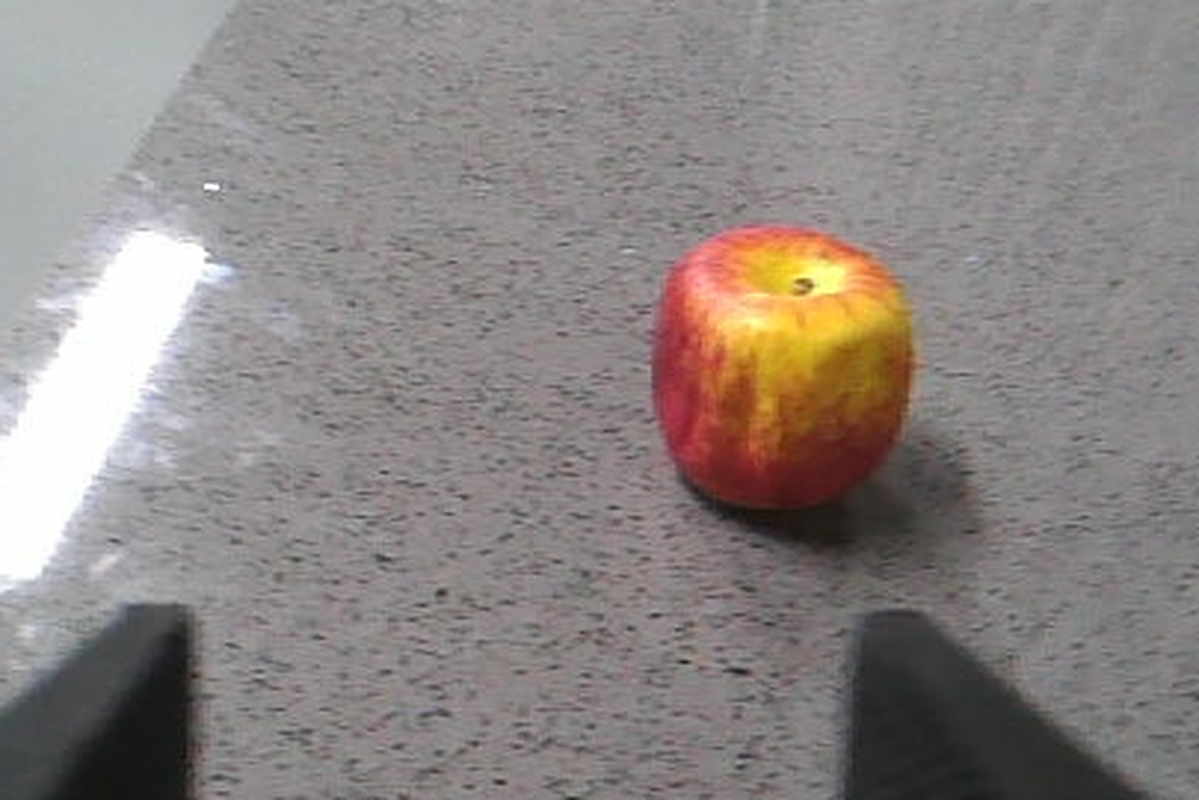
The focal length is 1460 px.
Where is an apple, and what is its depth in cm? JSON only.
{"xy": [786, 327], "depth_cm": 37.0}
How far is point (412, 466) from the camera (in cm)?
40.8
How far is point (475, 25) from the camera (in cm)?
63.9
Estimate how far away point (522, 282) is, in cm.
48.6
